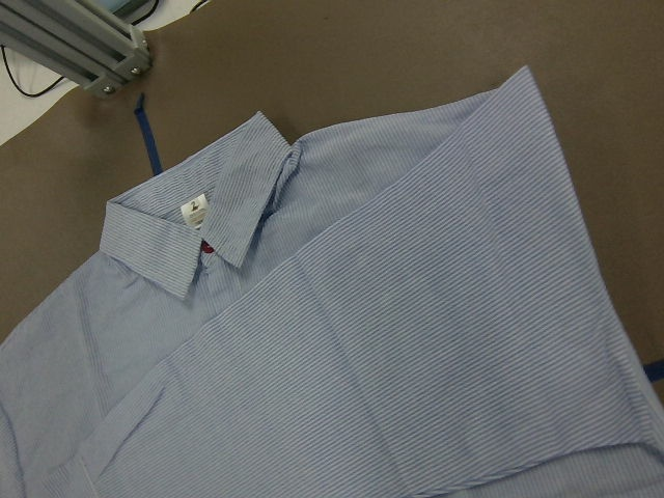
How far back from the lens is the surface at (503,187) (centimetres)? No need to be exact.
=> 30 centimetres
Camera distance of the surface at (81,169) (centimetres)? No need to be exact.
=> 45 centimetres
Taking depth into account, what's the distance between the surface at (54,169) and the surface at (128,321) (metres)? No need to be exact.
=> 0.18 metres
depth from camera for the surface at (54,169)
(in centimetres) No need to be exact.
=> 47 centimetres
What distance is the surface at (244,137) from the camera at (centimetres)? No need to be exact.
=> 38 centimetres
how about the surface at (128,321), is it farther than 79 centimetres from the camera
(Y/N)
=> N
